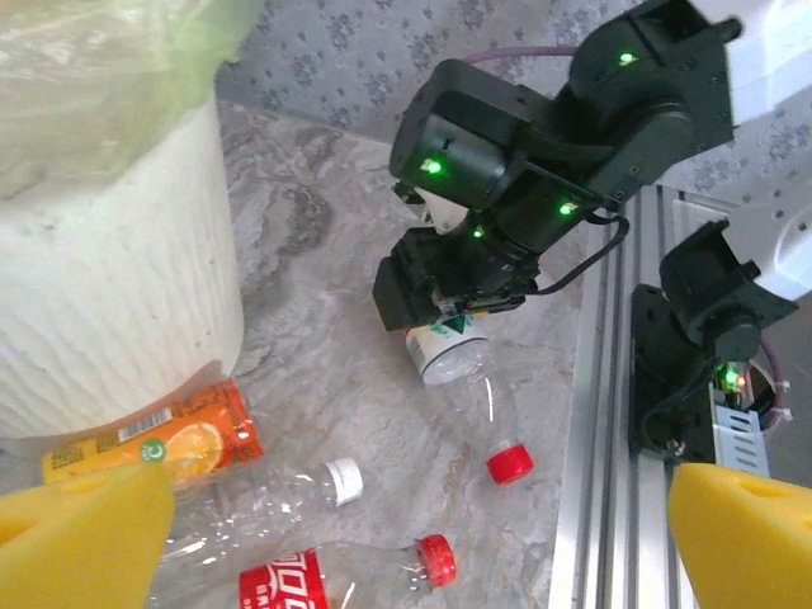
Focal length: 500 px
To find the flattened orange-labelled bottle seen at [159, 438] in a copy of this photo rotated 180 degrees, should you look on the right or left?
Right
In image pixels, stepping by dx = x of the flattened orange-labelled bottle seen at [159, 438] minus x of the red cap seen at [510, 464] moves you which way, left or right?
Left
